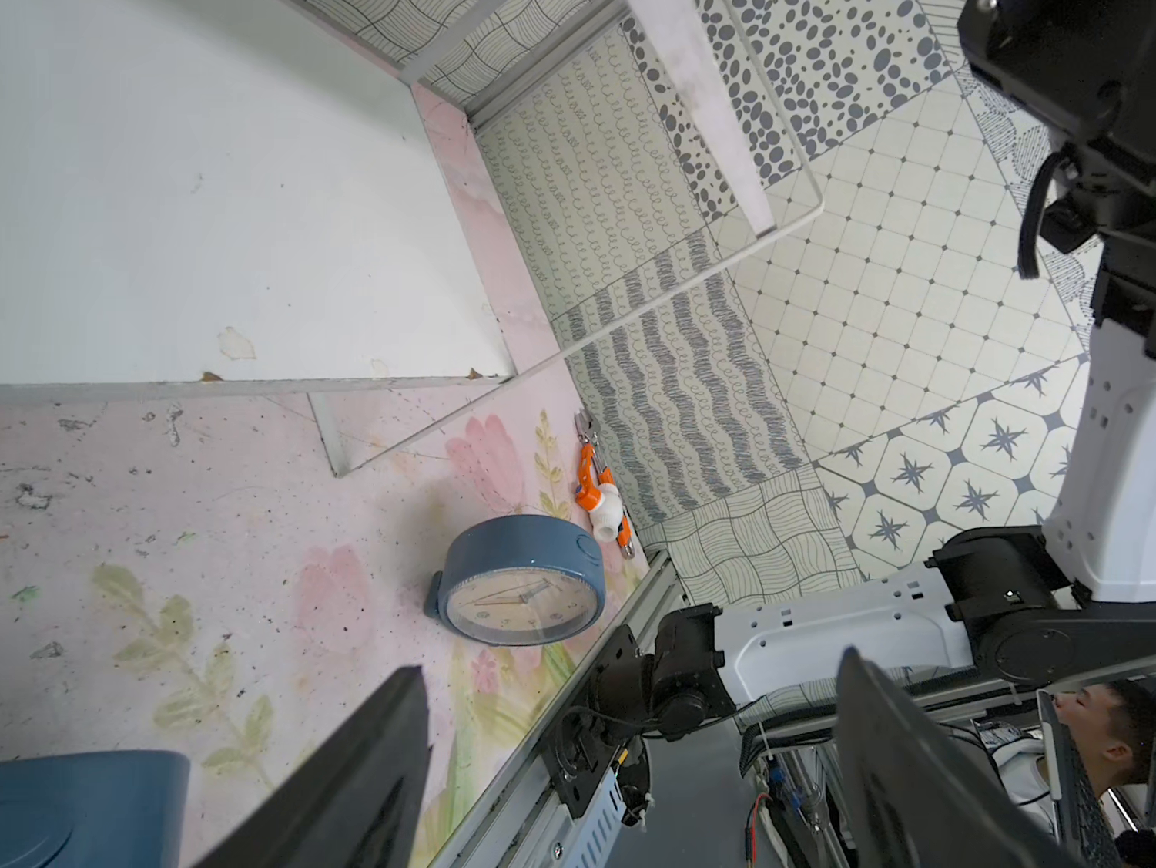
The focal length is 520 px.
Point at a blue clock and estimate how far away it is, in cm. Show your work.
Location: (519, 584)
Edge pixels: (433, 580), (604, 580)
Apparent size = 604 - 433 = 171 px
Real size ≈ 12.5 cm
Depth = focal length * real size / apparent size = 520 * 12.5 / 171 = 38.0 cm
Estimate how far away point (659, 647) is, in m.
0.470
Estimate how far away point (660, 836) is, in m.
0.525
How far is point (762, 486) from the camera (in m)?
0.768
